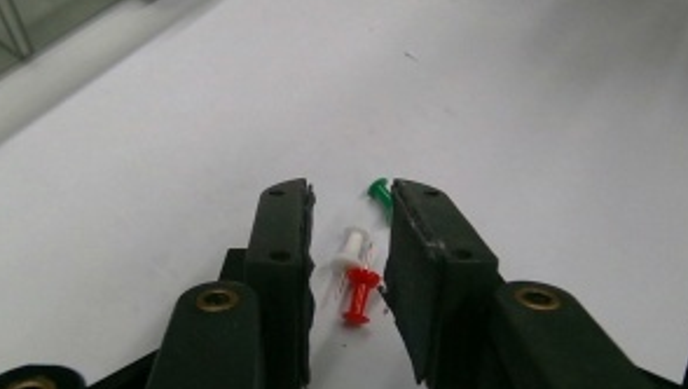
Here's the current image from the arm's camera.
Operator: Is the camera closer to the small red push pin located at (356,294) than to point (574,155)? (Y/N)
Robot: Y
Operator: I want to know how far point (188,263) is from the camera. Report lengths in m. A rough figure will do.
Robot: 0.13 m
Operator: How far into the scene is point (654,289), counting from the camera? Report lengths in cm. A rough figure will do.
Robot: 16 cm
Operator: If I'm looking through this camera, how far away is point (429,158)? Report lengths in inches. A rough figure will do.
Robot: 7 in
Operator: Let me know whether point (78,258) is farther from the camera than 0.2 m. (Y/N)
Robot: N
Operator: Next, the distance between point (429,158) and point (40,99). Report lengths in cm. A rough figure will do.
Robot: 12 cm
